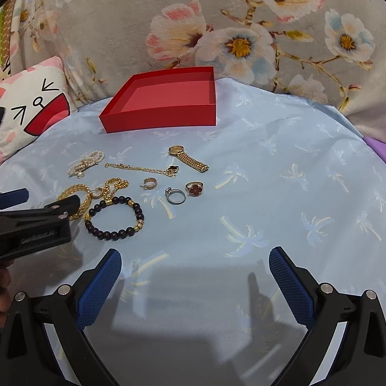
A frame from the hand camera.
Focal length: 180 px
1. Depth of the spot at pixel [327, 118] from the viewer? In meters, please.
0.340 meters
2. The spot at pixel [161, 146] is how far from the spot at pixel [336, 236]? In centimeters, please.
27.9 centimeters
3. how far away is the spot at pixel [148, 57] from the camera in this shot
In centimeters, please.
43.0 centimeters
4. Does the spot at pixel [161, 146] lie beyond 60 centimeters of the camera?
No
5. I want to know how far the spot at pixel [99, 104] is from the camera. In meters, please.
0.500 meters
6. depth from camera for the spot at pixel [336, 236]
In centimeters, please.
14.7 centimeters
